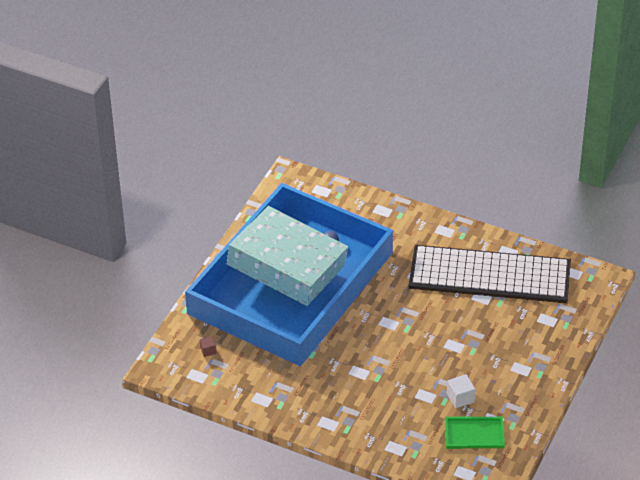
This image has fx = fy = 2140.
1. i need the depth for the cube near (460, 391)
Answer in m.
4.55
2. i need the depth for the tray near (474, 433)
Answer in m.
4.53
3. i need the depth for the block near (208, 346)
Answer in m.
4.67
